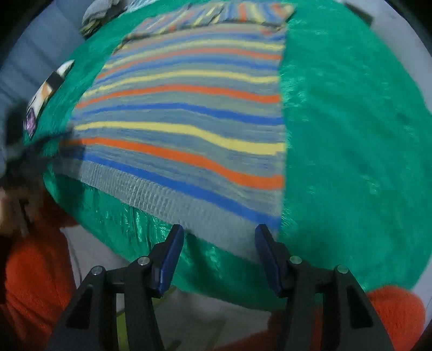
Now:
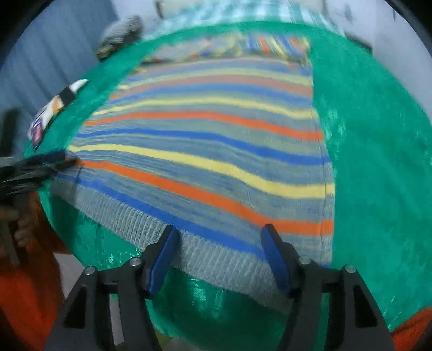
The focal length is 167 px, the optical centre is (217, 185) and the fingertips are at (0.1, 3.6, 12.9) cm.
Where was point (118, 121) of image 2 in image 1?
[104, 100]
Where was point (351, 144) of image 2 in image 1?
[311, 107]
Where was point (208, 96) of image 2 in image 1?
[181, 69]
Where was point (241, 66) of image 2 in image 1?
[215, 36]
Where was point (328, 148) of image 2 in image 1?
[284, 110]
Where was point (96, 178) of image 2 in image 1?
[92, 152]
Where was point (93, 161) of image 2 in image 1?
[87, 138]
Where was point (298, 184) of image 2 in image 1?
[252, 141]
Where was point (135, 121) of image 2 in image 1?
[118, 99]
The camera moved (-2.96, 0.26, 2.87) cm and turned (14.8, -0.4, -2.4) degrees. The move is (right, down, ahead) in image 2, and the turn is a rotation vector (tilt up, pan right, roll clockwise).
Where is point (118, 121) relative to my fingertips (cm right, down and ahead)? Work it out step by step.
Same point in image 1: (104, 100)
Lens distortion: too large to triangulate
Depth: about 19.1 cm
Right of the camera: about -13.9 cm
Down from the camera: about -9.0 cm
Offset = (right, down, depth) - fingertips = (-13.9, -9.0, 19.1) - (0.1, 3.6, 12.9) = (-14.0, -12.6, 6.2) cm
Between the fingers? no
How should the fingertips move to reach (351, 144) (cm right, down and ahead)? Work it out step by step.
Same point in image 1: (311, 107)
Lens distortion: too large to triangulate
Depth: about 11.7 cm
Right of the camera: about 12.7 cm
Down from the camera: about -3.9 cm
Offset = (right, down, depth) - fingertips = (12.7, -3.9, 11.7) - (0.1, 3.6, 12.9) = (12.6, -7.5, -1.2) cm
Between the fingers? no
